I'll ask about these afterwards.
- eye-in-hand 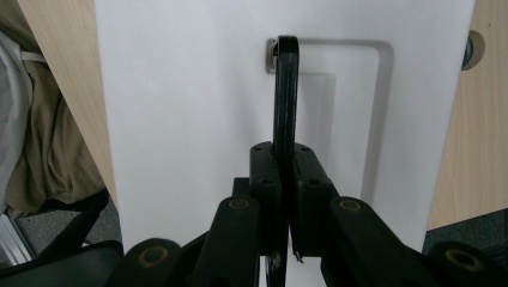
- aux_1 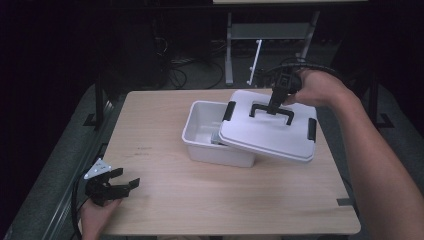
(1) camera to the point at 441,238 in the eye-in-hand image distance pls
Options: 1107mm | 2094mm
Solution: 1107mm
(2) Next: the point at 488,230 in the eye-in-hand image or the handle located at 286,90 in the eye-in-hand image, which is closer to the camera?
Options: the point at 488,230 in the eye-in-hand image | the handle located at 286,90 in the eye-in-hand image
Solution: the handle located at 286,90 in the eye-in-hand image
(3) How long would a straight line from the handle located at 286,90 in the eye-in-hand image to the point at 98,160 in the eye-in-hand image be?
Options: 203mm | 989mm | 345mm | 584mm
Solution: 345mm
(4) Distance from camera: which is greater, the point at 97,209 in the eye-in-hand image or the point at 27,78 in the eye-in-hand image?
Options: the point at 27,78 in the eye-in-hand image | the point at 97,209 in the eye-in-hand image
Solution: the point at 97,209 in the eye-in-hand image
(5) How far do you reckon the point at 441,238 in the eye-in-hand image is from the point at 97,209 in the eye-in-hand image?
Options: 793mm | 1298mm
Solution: 1298mm
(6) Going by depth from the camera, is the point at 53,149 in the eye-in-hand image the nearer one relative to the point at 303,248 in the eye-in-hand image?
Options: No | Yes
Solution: No
